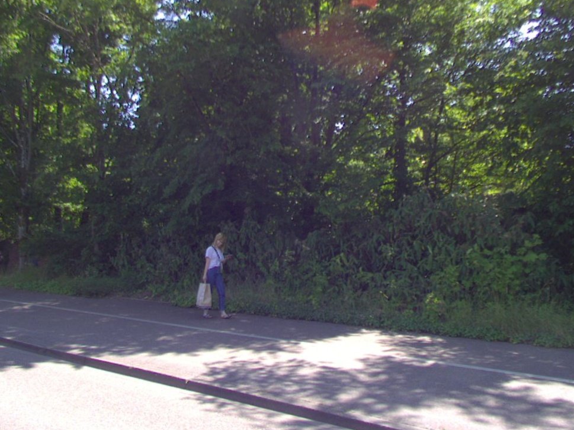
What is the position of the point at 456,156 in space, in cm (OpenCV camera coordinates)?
(441, -148, 1575)

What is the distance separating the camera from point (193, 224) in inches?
585

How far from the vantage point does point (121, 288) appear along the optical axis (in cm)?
1491

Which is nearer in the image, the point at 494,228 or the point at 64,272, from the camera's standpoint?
the point at 494,228

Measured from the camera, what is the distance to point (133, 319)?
37.4 feet

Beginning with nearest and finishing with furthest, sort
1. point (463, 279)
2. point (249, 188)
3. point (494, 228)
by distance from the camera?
point (463, 279)
point (494, 228)
point (249, 188)

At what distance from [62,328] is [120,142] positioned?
8.59m

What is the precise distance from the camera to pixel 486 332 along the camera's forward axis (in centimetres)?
883

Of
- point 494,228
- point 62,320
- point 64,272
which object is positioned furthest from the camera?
point 64,272

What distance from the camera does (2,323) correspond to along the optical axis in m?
11.2

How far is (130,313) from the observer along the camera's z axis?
1234 cm

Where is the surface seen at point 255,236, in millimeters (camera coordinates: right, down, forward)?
(-738, 486, 13431)

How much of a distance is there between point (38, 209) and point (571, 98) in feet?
55.8

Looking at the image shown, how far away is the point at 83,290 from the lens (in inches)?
604

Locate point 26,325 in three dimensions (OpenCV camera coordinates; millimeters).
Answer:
(-4861, 2015, 10776)

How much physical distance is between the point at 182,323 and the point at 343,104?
20.8 ft

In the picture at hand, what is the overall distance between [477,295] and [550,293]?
1.60 metres

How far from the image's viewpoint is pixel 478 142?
14159mm

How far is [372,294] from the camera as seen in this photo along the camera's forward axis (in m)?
10.6

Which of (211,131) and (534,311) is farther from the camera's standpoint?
(211,131)

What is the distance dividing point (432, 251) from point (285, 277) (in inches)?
119

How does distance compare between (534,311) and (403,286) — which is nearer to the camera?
(534,311)

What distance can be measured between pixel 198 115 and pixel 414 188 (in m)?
5.49
